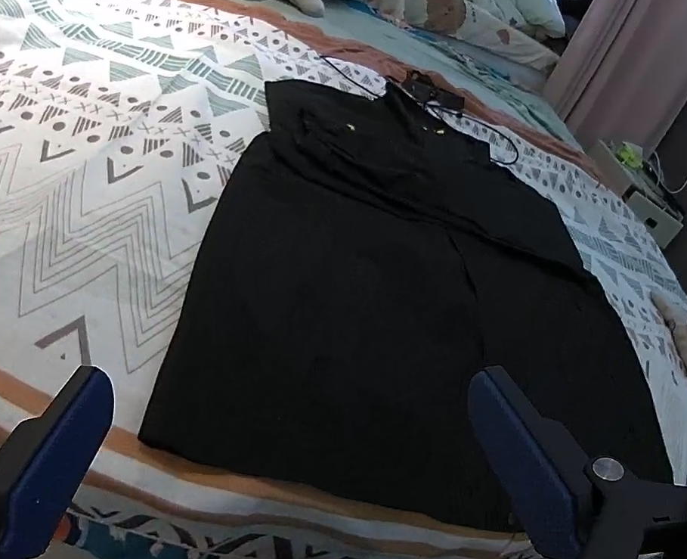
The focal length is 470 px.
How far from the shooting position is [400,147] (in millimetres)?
671

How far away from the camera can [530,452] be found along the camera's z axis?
8.4 centimetres

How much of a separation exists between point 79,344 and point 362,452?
0.201 metres

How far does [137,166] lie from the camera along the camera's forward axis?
402 mm

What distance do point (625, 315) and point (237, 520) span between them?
26.60 inches

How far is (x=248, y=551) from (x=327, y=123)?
1.752ft

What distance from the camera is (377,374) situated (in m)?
0.359

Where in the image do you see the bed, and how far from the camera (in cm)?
(207, 537), 26.7 cm

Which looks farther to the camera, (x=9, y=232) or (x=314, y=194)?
(x=314, y=194)

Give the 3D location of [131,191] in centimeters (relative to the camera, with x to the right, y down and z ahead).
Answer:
(-18.6, -7.6, 37.4)

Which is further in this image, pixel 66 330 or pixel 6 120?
pixel 6 120

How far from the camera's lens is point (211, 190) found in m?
0.430

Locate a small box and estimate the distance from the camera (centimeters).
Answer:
[426, 90], 94.6 centimeters

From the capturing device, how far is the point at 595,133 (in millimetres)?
1801

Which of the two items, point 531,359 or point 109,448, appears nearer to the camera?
point 109,448

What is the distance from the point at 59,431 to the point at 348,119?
663 millimetres

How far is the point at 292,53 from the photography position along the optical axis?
0.840 m

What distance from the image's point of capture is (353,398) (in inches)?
13.12

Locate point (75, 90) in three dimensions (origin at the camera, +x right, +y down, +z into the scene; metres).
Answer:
(-0.323, -0.228, 0.464)
